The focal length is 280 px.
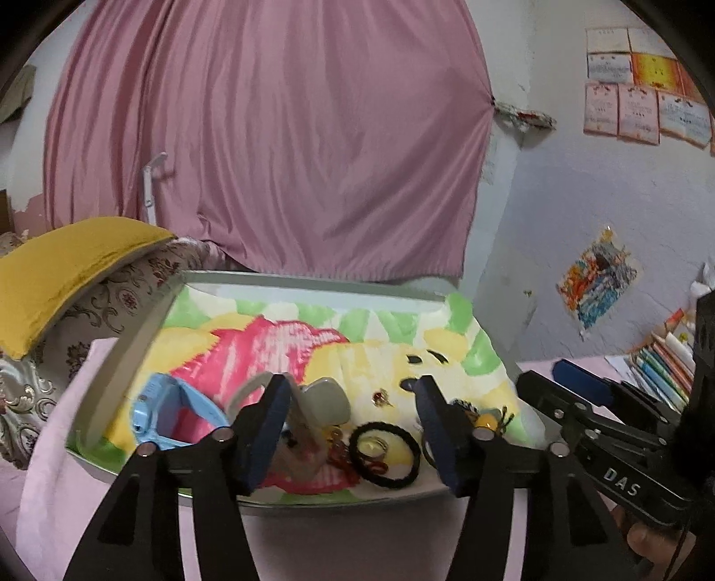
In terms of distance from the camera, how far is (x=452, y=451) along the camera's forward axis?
67 millimetres

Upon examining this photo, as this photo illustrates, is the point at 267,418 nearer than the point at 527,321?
Yes

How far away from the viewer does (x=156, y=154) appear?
86.4 cm

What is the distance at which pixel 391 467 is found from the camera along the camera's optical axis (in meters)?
0.158

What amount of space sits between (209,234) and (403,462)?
1.237 metres

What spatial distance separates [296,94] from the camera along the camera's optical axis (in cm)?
85.4

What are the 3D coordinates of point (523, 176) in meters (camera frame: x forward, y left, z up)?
(1.090, -0.870, 0.691)

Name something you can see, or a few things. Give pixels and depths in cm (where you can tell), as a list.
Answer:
- small red-stoned stud (381, 397): 21.5 cm
- black hair tie (385, 454)
- grey clip (326, 398): 14.4 cm
- blue watch (170, 416): 13.2 cm
- yellow bead (486, 420)
- wall (588, 186)

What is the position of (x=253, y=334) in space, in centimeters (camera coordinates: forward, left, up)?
(25.5, 9.7, -2.2)

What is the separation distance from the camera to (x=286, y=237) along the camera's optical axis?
1.197 m

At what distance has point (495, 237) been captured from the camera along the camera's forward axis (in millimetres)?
1334

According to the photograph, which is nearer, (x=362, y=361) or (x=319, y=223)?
(x=362, y=361)

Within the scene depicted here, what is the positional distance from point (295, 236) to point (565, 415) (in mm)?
1225

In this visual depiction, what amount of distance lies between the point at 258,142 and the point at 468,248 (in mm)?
1147

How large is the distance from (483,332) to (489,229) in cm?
125.8

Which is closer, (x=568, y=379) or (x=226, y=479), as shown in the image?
(x=226, y=479)

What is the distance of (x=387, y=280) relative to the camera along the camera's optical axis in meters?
1.375

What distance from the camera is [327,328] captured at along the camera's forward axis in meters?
0.292
